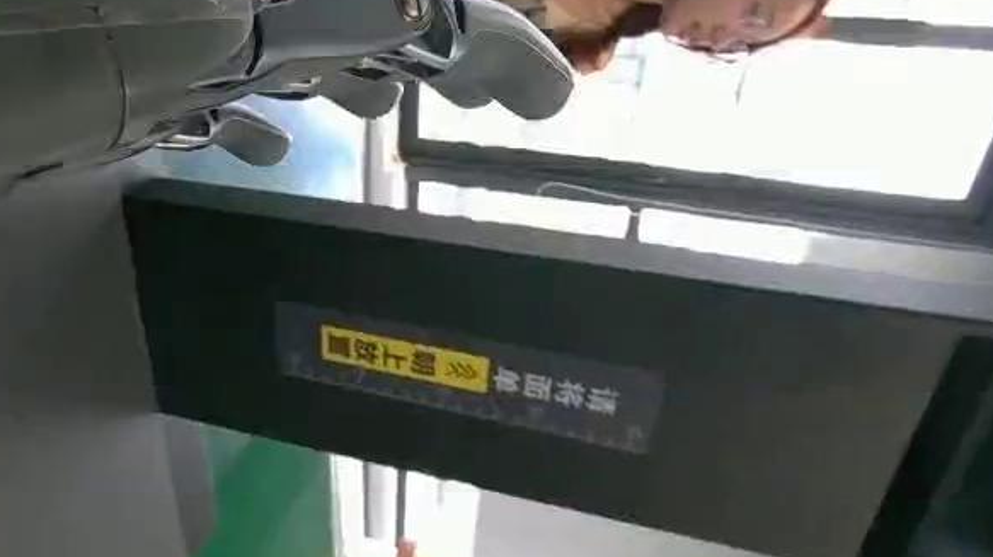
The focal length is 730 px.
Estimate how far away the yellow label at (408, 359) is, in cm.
38.4
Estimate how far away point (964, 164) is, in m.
1.849
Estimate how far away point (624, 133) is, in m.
2.136
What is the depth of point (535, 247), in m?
0.337
